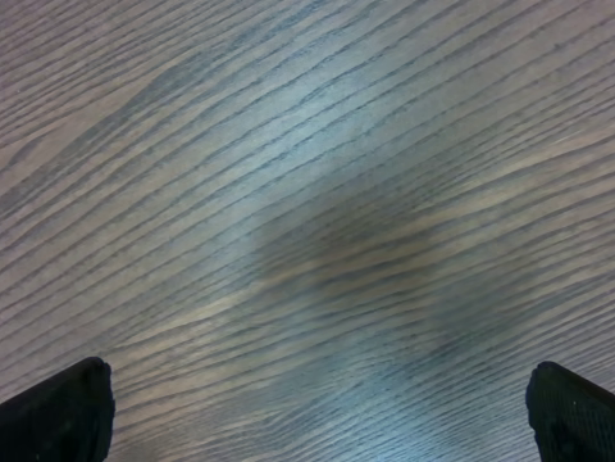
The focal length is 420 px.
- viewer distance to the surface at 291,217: 0.220 m.
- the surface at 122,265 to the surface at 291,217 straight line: 0.097 m.
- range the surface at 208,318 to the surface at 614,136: 0.231 m.
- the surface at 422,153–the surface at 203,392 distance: 0.177 m.
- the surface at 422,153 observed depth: 0.209 m.
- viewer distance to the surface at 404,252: 0.216 m.
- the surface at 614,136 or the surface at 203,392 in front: The surface at 614,136.
